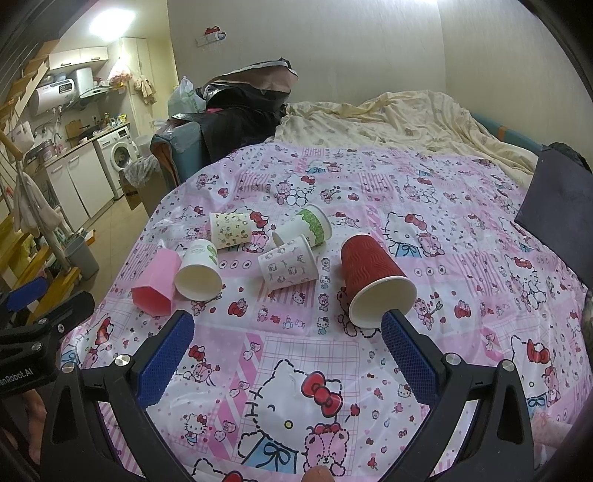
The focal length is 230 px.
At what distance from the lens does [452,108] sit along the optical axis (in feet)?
3.071

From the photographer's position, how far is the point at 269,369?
240mm

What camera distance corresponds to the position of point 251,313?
0.995ft

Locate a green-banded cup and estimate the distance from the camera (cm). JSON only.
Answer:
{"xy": [304, 225], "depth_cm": 36.0}

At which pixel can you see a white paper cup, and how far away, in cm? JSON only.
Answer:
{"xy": [198, 270], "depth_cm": 29.9}

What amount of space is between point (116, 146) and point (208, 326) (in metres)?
2.857

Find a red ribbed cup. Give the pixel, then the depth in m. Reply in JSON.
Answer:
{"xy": [374, 274], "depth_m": 0.239}

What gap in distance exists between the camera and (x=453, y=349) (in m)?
0.216

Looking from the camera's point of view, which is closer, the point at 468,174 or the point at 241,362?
the point at 241,362

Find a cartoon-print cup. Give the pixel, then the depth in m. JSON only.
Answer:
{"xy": [288, 263], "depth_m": 0.302}

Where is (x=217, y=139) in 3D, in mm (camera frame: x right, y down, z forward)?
(-246, -378, 714)

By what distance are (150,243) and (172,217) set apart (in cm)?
8.8

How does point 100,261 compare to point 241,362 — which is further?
point 100,261

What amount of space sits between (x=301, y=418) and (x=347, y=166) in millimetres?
654

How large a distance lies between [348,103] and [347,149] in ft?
2.357

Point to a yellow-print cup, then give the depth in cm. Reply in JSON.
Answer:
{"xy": [231, 229], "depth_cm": 37.7}

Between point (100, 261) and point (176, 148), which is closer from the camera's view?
point (176, 148)

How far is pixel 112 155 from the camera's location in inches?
75.78

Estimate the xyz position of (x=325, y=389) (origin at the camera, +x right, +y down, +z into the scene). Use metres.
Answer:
(0.042, 0.155, 0.210)

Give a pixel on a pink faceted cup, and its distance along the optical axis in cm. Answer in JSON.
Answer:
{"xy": [155, 281], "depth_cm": 26.9}

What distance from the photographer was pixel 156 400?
0.204 feet

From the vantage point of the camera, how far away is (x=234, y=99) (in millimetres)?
1001

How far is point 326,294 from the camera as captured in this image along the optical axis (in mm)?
316
